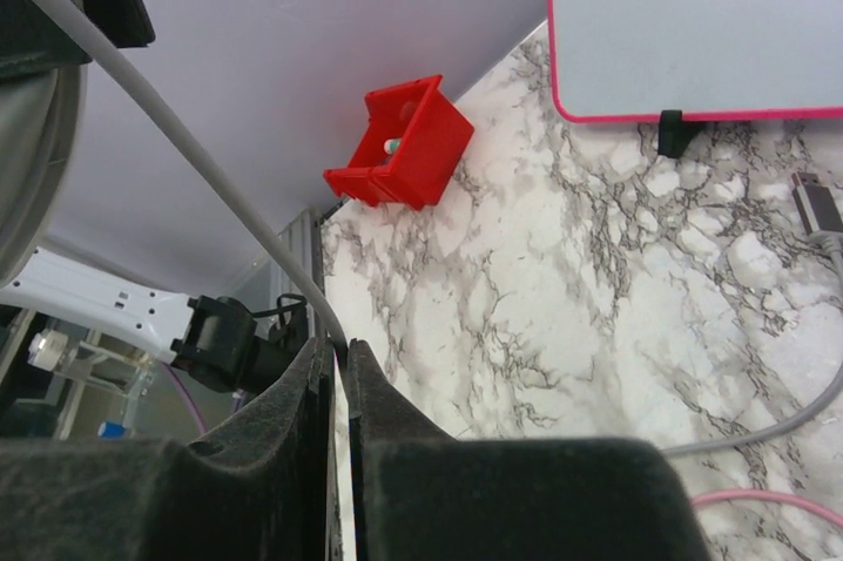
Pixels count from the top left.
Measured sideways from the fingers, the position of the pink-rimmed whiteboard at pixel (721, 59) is 233 mm to the right.
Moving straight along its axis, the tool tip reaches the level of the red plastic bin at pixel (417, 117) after 376 mm.
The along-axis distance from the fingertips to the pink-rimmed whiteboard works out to 230 mm.
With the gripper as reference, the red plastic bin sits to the right.
